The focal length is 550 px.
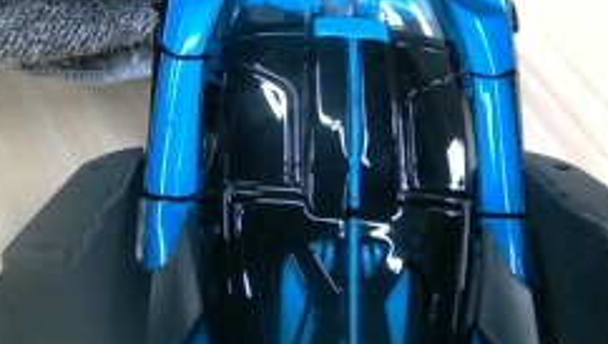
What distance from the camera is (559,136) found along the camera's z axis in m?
0.204

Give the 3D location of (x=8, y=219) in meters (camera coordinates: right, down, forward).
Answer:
(-0.109, 0.018, 0.195)

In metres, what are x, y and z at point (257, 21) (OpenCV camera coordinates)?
(-0.007, -0.023, 0.082)

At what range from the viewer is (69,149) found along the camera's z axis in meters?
0.205

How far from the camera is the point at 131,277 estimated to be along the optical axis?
7.8 cm

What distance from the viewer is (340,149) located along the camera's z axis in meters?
0.075

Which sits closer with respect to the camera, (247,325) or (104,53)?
(247,325)

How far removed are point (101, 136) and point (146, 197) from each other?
0.143 meters

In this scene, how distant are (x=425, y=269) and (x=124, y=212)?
0.043 metres

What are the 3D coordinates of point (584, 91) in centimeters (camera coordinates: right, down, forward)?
(10.5, -3.1, 21.1)

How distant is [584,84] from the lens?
0.212 m

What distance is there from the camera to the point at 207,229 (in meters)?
0.076

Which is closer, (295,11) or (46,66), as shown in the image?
(295,11)

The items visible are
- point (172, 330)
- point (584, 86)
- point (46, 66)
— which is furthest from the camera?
point (584, 86)

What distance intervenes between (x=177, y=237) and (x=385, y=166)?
3.1 cm

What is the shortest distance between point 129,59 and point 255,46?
0.116 metres

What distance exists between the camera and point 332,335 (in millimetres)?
73

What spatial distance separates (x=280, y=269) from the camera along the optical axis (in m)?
0.074

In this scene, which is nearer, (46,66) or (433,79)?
(433,79)

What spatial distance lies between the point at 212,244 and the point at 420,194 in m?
0.030

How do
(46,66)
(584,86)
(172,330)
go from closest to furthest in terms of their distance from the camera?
(172,330)
(46,66)
(584,86)

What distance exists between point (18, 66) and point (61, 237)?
0.403 ft

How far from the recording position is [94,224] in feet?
0.224
